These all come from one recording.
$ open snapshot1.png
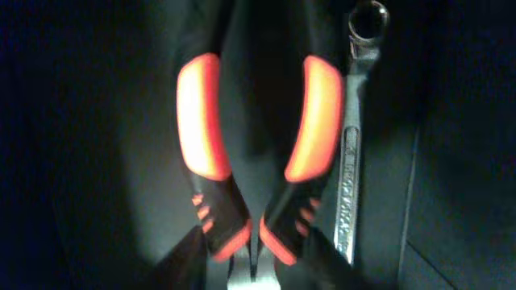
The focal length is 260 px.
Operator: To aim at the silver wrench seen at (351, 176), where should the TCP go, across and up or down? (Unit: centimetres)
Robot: right by 4.4 centimeters; up by 0.7 centimeters
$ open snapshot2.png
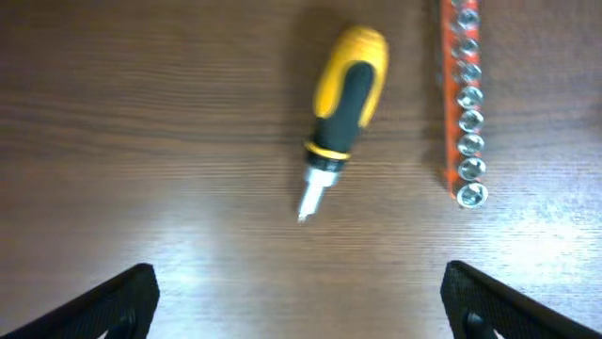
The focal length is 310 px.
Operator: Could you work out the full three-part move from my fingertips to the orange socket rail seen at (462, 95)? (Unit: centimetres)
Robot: right by 8.4 centimeters; up by 3.7 centimeters; forward by 9.0 centimeters
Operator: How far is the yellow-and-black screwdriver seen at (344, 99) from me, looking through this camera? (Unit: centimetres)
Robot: about 15.3 centimeters
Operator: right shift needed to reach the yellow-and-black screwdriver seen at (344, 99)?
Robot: yes
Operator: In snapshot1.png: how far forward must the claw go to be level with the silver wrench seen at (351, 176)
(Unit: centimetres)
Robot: about 3.2 centimeters
